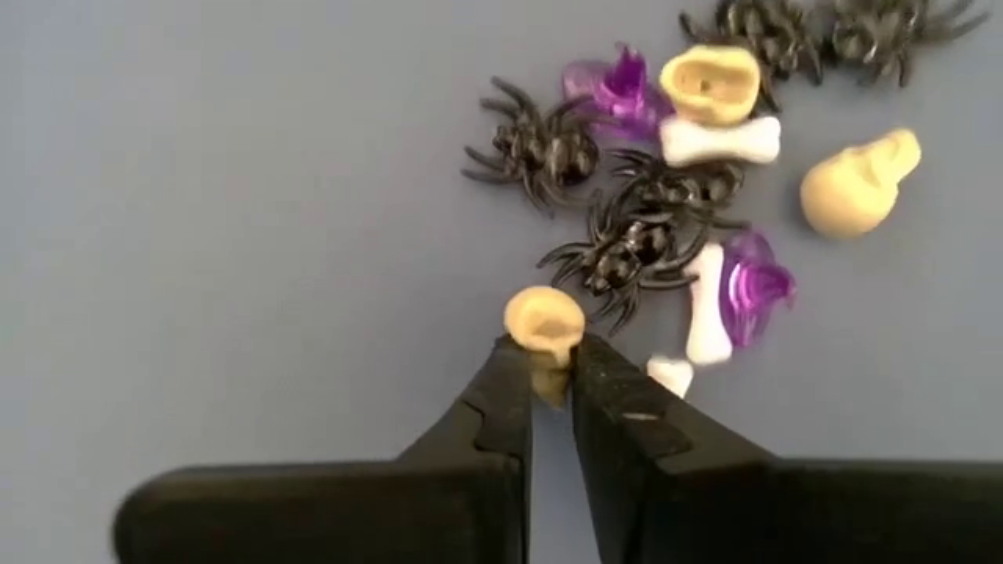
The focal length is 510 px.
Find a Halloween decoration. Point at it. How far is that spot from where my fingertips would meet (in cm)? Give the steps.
Where the fingertips would meet: pixel (549, 371), depth ≈ 10.9 cm
Halloween decoration: pixel (851, 182), depth ≈ 9.7 cm
Ahead = object depth - fingertip depth = 9.7 - 10.9 = -1.2 cm
Right of the fingertips ≈ 5.7 cm
Down from the fingertips ≈ -3.8 cm
Straight-line distance = √(ahead² + right² + down²) = √((-1.2)² + 5.7² + (-3.8)²) = 7.0 cm
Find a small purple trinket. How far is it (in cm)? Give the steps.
Pixel: (629, 99)
Edges: (595, 60), (641, 140)
Size in pixels = √((641 - 595)² + (140 - 60)²) = 92 px
Real size ≈ 2.0 cm
Distance = focal length × real size / size in pixels = 510 × 2.0 / 92 = 11.1 cm
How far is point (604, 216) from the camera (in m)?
0.108
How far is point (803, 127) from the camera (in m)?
0.108
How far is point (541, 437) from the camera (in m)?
0.109
